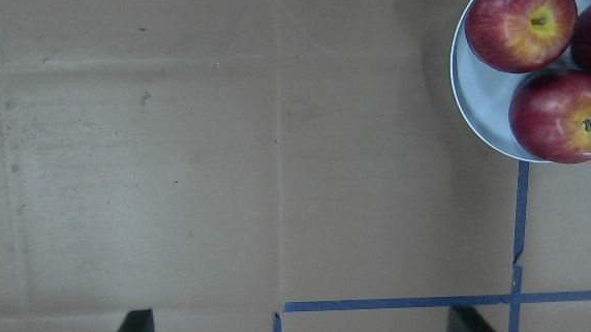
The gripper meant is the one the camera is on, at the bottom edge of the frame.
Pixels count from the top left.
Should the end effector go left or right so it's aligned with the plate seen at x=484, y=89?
right
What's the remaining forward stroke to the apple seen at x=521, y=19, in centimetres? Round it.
23
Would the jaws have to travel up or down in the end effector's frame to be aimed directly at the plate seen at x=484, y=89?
up
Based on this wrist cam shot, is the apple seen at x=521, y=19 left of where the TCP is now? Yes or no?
No.
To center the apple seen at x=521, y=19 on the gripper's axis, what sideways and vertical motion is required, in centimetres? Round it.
right 19; up 13
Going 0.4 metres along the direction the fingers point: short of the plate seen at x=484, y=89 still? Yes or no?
No.
